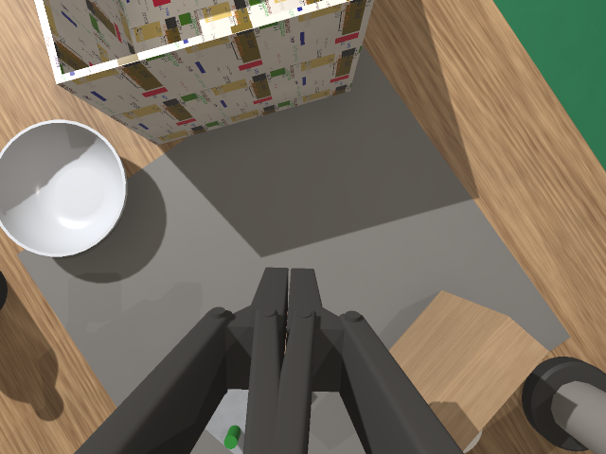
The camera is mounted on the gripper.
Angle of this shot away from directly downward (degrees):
2
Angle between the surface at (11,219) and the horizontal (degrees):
67
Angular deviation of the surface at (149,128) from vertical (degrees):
0
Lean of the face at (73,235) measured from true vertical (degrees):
51
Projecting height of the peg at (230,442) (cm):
2.2
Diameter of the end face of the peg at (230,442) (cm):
1.3
